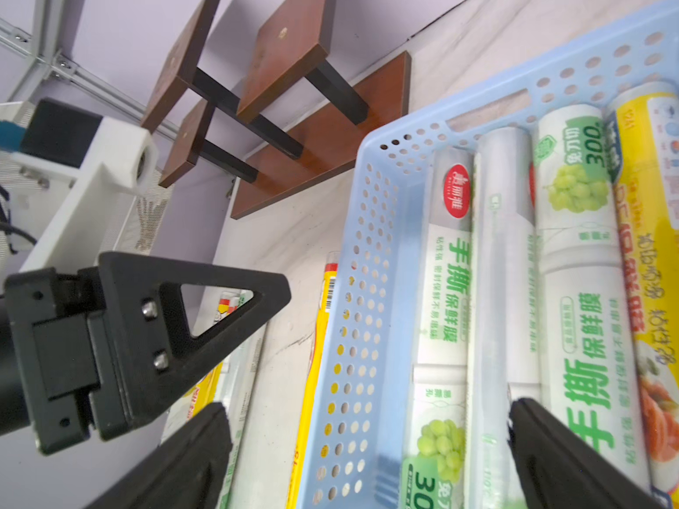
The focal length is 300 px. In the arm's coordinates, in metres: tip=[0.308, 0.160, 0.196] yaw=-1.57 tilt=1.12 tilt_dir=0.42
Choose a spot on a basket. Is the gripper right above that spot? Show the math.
Basket: at (669, 44)
Spot straight below the gripper: (506, 420)
Error right in the picture ≈ 0.145 m
Error up in the picture ≈ 0.191 m
Picture right, in the arm's axes = (cos(yaw), sin(yaw)) = (cos(-1.57), sin(-1.57)) = (0.001, -1.000)
Picture up, in the arm's axes = (-sin(yaw), cos(yaw)) = (1.000, 0.001)
Move = error right * picture right + error up * picture up = 0.145 * (0.001, -1.000) + 0.191 * (1.000, 0.001) = (0.191, -0.145) m
Target = tip + move = (0.308, 0.160) + (0.191, -0.145) = (0.499, 0.015) m
Distance to move = sqrt(0.191^2 + (-0.145)^2) = 0.240 m
Lined up (within 0.02 m)? 0.240 >= 0.02, so no
